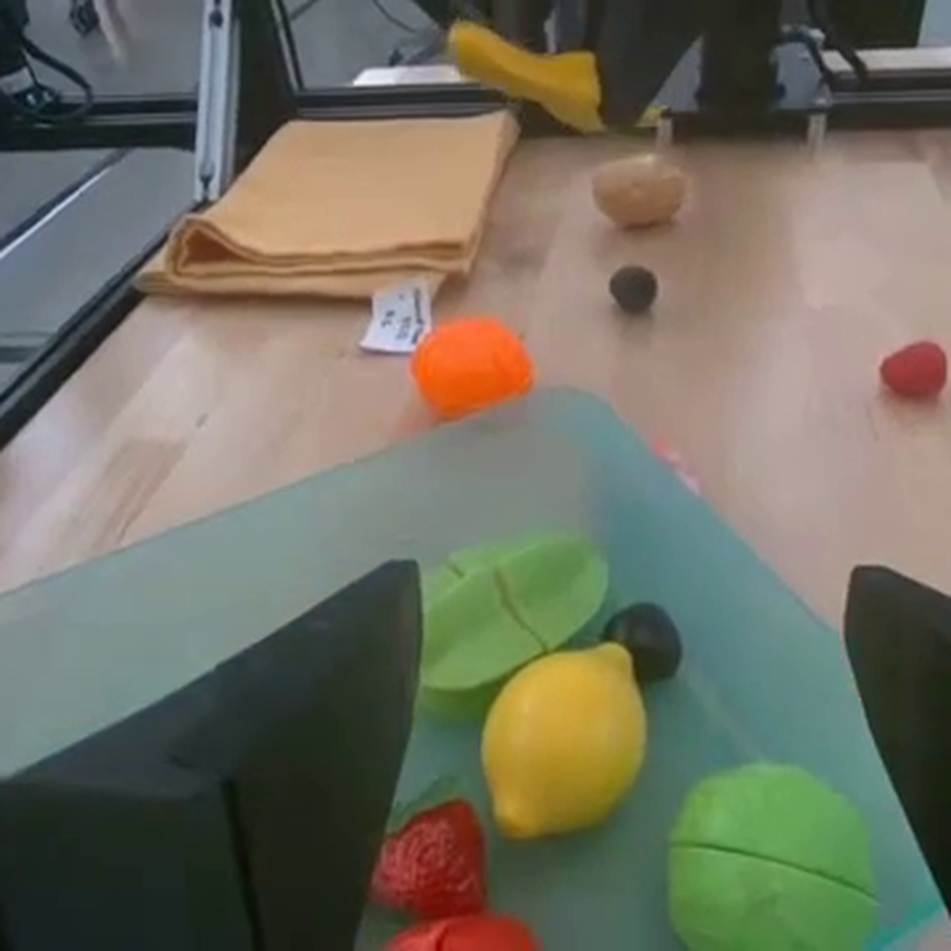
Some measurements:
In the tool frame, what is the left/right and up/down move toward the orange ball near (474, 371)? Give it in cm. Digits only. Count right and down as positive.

(-4.9, 3.4)

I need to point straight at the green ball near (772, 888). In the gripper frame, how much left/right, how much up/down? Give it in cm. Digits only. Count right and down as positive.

(3.4, 9.3)

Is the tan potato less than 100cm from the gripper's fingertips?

yes

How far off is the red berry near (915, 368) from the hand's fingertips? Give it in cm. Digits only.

29.9

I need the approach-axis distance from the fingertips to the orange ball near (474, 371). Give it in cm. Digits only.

26.0

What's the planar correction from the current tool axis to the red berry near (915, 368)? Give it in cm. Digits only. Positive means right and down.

(14.1, 3.3)

